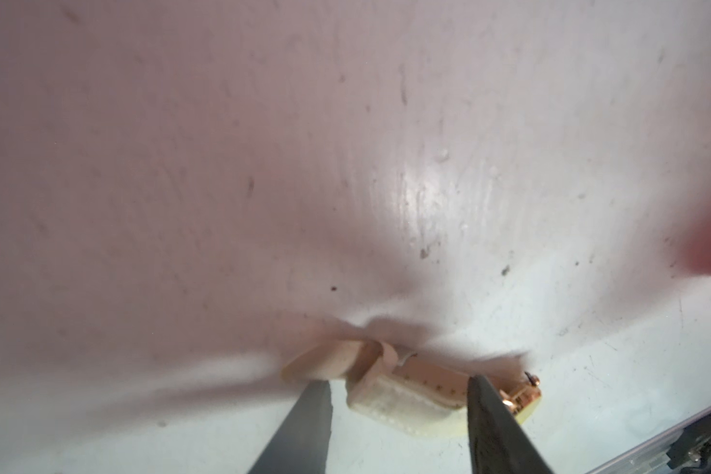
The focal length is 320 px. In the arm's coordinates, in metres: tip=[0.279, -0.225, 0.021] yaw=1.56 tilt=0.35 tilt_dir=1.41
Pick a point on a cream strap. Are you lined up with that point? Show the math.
Cream strap: pixel (402, 394)
Where the gripper would land: (396, 393)
Gap right in the image ≈ 0.001 m
Gap up in the image ≈ 0.003 m
Image right, in the arm's axes = (cos(yaw), sin(yaw)) = (cos(1.56), sin(1.56)) = (0.011, 1.000)
Image up, in the arm's axes = (-sin(yaw), cos(yaw)) = (-1.000, 0.011)
Move = gap right × image right + gap up × image up = 0.001 × (0.011, 1.000) + 0.003 × (-1.000, 0.011) = (-0.003, 0.001) m
Goal = tip + move = (0.279, -0.225) + (-0.003, 0.001) = (0.276, -0.224) m
Length of the move = √((-0.003)² + 0.001²) = 0.003 m
Lined up (within 0.02 m)? 0.003 < 0.02, so yes
